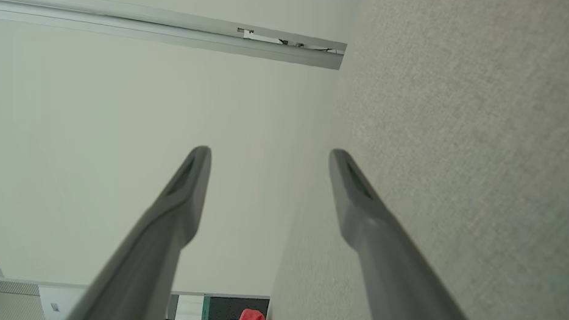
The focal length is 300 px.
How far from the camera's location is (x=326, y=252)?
1.085 feet

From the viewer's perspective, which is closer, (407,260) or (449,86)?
(407,260)

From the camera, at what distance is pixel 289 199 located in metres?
0.92

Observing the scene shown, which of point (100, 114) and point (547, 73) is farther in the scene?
point (100, 114)

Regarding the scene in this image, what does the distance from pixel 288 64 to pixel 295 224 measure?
14.60 inches

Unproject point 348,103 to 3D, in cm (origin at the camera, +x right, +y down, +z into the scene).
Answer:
(7.0, -6.2, 32.4)

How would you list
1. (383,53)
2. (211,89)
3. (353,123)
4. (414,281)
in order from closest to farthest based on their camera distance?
1. (414,281)
2. (383,53)
3. (353,123)
4. (211,89)

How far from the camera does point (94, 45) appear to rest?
61.2 centimetres

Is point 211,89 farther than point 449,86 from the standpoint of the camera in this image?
Yes

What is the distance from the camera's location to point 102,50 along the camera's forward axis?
62.0 centimetres

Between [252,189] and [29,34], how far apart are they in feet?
2.12

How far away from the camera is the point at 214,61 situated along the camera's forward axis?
0.65 meters

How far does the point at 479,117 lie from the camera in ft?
0.50

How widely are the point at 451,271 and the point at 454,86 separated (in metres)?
0.10

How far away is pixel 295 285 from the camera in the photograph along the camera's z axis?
0.45m

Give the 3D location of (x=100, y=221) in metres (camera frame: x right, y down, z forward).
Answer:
(-0.581, 0.193, 0.926)

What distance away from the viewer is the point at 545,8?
0.12 meters

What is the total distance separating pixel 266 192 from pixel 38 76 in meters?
0.64

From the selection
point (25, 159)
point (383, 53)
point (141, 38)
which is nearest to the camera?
point (383, 53)

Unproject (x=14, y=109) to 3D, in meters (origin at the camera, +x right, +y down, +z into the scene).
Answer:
(-0.657, -0.123, 0.680)

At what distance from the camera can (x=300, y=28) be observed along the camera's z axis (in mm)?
625

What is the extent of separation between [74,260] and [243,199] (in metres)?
0.65

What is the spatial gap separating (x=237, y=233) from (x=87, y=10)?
74.1 centimetres
